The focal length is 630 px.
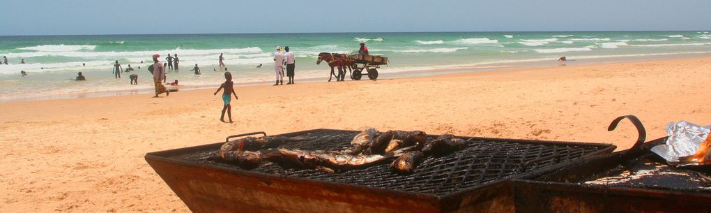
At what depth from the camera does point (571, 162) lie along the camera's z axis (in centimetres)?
363

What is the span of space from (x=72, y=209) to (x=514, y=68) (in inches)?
915

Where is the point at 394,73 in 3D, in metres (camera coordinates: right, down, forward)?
(1.54, -1.31, 25.19)

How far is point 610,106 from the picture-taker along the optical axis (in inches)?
383

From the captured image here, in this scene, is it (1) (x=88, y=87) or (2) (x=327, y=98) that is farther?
(1) (x=88, y=87)

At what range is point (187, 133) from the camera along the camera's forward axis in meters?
9.76

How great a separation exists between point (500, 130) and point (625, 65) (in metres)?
15.1

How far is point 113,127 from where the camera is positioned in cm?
1044

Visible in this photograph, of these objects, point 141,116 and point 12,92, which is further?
point 12,92

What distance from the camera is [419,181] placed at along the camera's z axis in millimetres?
3605

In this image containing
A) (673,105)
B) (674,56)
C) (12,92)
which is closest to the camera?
(673,105)

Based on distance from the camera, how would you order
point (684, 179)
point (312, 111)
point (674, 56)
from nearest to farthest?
point (684, 179), point (312, 111), point (674, 56)

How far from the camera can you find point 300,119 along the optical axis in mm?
10656

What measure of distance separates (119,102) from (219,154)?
11412 mm

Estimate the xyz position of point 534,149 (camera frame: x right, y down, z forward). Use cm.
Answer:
(127, 30, 450)

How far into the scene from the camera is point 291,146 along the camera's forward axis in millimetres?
5020

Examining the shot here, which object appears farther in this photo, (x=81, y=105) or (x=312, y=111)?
(x=81, y=105)

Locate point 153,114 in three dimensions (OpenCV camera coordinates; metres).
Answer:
(-3.84, 0.16, 11.98)

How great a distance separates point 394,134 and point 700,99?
7.04m

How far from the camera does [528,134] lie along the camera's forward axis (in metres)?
8.06

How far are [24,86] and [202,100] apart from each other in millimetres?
10577

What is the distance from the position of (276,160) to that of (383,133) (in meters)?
0.77

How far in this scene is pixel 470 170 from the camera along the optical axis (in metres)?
3.71
